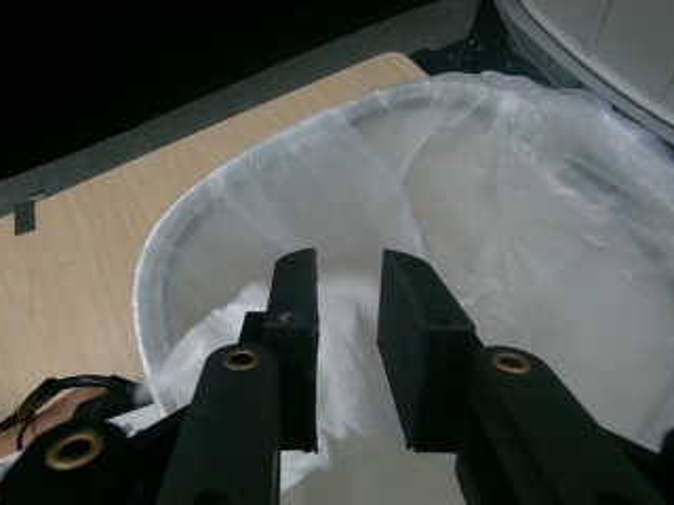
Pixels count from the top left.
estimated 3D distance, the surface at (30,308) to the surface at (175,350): 35.8 centimeters
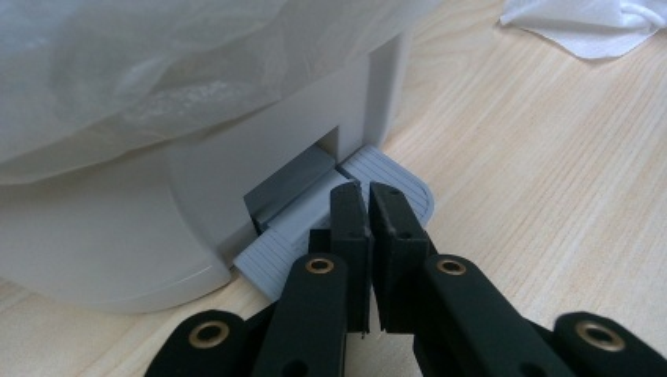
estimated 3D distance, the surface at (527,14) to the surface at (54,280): 26.3 centimeters
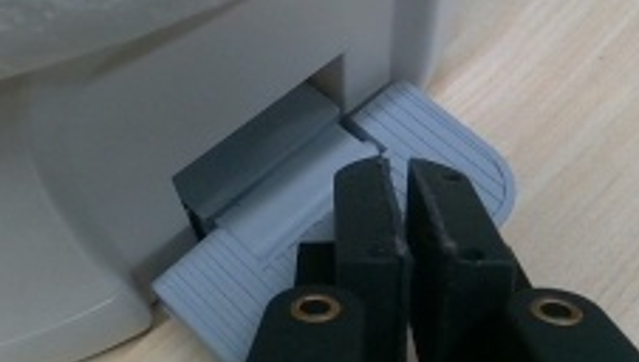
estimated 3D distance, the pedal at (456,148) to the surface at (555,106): 4.0 centimeters
